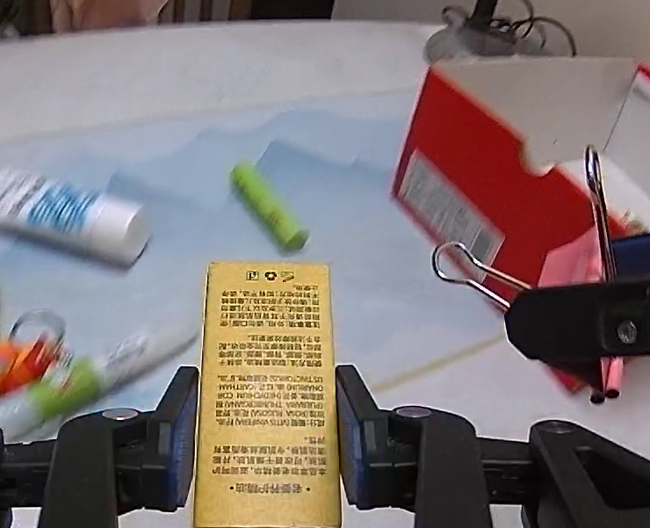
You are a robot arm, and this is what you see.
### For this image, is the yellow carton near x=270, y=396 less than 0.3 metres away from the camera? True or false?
true

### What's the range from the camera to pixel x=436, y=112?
The camera is separated from pixel x=436, y=112 by 0.438 metres.

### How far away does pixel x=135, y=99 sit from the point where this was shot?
The distance from the camera to pixel x=135, y=99 is 0.537 metres.

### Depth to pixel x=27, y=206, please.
The distance from the camera to pixel x=27, y=206 is 0.379 metres.

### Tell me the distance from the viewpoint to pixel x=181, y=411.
The range from the camera to pixel x=181, y=411 is 0.117 metres.

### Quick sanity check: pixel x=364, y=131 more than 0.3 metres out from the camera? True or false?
true

